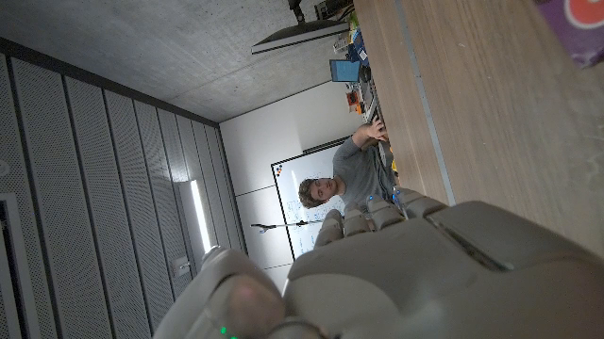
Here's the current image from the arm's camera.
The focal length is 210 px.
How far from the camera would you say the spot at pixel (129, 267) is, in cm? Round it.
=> Approx. 137 cm
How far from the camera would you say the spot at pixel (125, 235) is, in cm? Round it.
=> Approx. 140 cm
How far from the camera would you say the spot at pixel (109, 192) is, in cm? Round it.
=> Approx. 136 cm
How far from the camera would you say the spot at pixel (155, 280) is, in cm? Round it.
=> Approx. 151 cm
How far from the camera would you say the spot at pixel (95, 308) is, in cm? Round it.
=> Approx. 115 cm
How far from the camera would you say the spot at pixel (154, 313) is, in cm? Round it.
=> Approx. 144 cm
